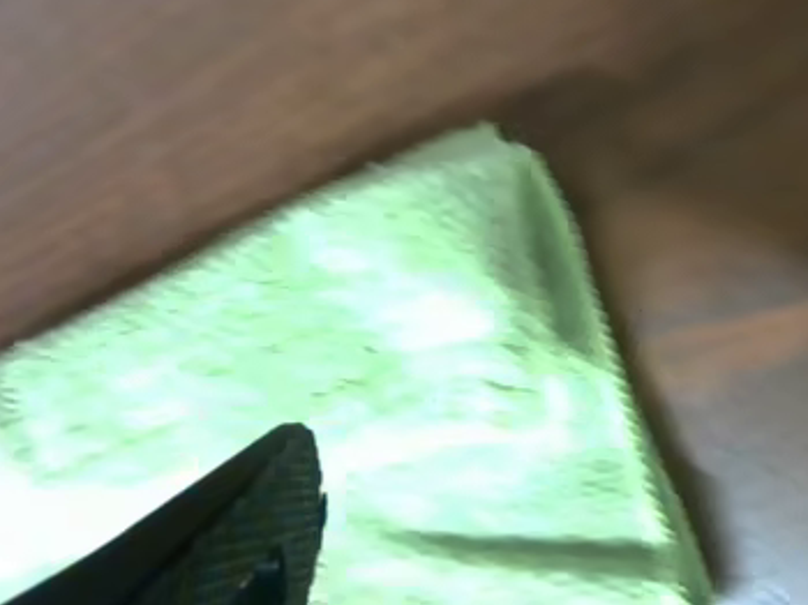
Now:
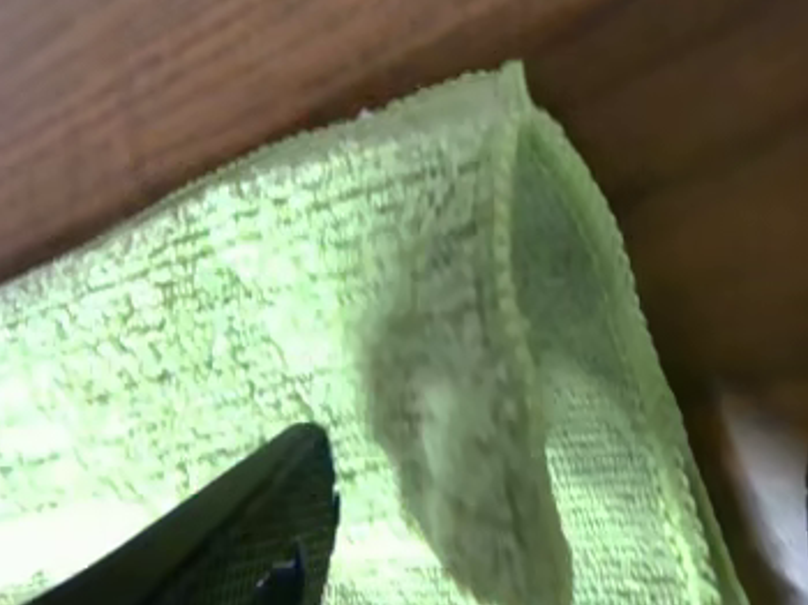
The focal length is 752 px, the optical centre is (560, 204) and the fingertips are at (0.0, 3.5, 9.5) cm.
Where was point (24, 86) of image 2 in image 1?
[85, 164]
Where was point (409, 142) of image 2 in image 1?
[449, 169]
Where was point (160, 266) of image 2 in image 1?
[260, 270]
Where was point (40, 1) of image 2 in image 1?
[99, 99]
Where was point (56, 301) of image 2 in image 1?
[165, 308]
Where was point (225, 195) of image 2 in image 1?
[307, 215]
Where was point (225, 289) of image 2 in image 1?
[319, 280]
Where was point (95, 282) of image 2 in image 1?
[201, 290]
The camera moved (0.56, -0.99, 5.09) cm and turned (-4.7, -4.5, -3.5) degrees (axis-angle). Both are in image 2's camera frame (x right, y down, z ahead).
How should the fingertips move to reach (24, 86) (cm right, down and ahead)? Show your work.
In image 1: (85, 164)
Lens distortion: small
Without the rotation = (85, 164) rotated by (4.7, 4.5, 3.5) degrees = (165, 79)
Shift in x = 165 − 24 = 141 px
Pixels from centre = 165 − 560 = -395 px
Depth = (focal length × move right − pixels from centre × move ahead) ÷ shift = (752 × 0.56 − (-395) × 5.09) ÷ 141 = (421.12 − (-2010.55)) ÷ 141 = 2431.67 ÷ 141 = 17.2 cm
Right of the camera = (x − centre x) × depth ÷ focal length = (24 − 560) × 17.2 ÷ 752 = -12.3 cm
Down from the camera = (y − centre y) × depth ÷ focal length = (86 − 204) × 17.2 ÷ 752 = -2.7 cm
From the fingertips = (right, down, depth) − fingertips = (-12.3, -2.7, 17.2) − (0.0, 3.5, 9.5) = (-12.3, -6.2, 7.7) cm
Would the fingertips close on that exact spot? no
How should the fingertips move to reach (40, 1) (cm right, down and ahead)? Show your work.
In image 1: (99, 99)
Lens distortion: small
Without the rotation = (99, 99) rotated by (4.7, 4.5, 3.5) degrees = (179, 16)
Shift in x = 179 − 40 = 139 px
Pixels from centre = 179 − 560 = -381 px
Depth = (focal length × move right − pixels from centre × move ahead) ÷ shift = (752 × 0.56 − (-381) × 5.09) ÷ 139 = (421.12 − (-1939.29)) ÷ 139 = 2360.41 ÷ 139 = 17.0 cm
Right of the camera ≈ -11.9 cm
Down from the camera ≈ -4.7 cm
From the fingertips = (right, down, depth) − fingertips = (-11.9, -4.7, 17.0) − (0.0, 3.5, 9.5) = (-11.9, -8.2, 7.5) cm
Would the fingertips close on that exact spot? no
